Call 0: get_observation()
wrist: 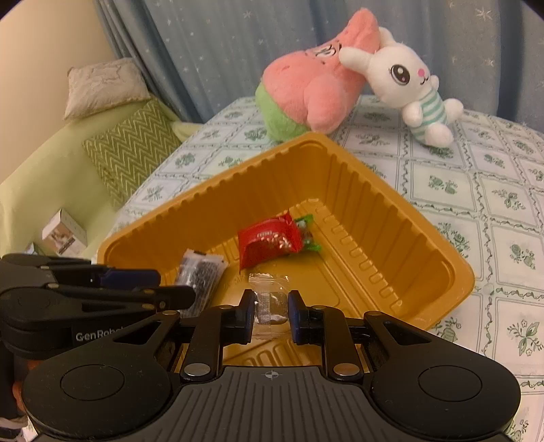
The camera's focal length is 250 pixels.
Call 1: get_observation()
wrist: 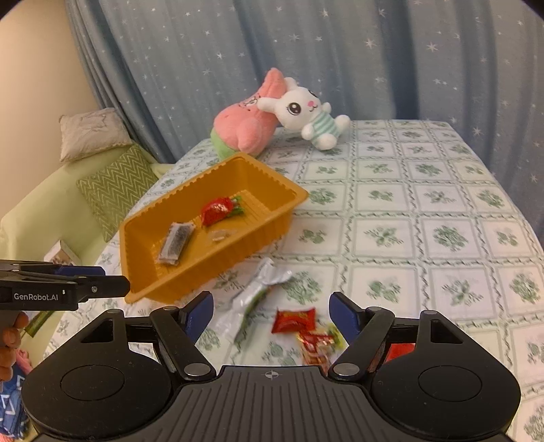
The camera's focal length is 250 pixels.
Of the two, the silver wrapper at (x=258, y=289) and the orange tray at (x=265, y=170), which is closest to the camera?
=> silver wrapper
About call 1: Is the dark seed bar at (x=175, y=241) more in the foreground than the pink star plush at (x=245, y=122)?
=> Yes
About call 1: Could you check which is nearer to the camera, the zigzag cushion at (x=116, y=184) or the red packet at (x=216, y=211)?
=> red packet
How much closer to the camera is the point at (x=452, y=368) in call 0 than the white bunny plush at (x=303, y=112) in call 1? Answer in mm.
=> 437
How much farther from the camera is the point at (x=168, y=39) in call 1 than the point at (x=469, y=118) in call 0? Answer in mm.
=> 442
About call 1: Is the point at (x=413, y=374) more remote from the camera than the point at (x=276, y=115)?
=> No
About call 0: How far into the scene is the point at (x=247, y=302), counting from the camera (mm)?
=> 109
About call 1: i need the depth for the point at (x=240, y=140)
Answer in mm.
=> 482
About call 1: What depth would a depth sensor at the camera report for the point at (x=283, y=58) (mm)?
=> 672
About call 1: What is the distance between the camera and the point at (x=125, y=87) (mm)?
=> 1067
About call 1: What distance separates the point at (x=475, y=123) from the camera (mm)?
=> 529
